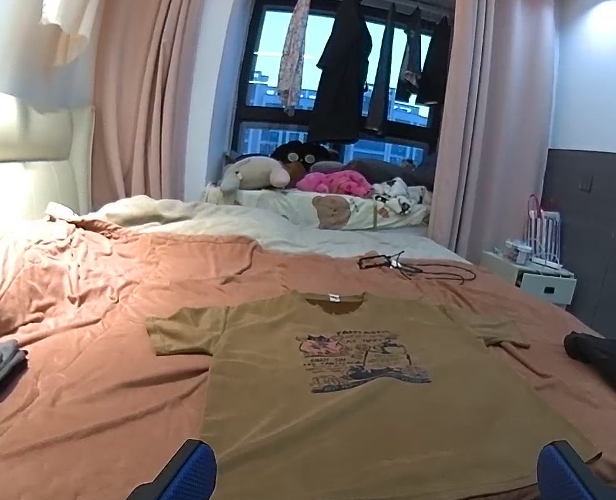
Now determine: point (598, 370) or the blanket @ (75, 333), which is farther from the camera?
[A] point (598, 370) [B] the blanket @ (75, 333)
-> B
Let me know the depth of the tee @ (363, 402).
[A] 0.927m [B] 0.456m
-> B
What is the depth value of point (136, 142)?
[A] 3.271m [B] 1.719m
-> B
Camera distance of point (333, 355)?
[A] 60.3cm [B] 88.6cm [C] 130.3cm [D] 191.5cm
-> A
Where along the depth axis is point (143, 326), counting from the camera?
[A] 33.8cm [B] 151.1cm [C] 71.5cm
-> C
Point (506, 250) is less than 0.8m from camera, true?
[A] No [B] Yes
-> A
